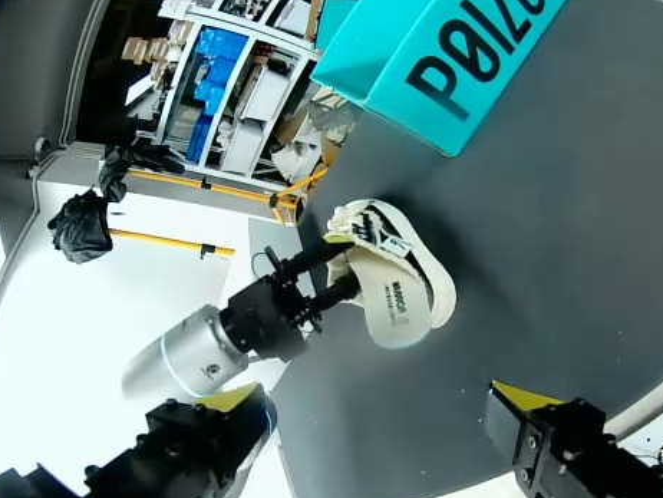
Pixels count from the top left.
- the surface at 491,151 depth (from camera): 0.321 meters
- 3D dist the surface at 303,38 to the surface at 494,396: 2.407 meters
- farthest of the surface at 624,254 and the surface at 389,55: the surface at 389,55
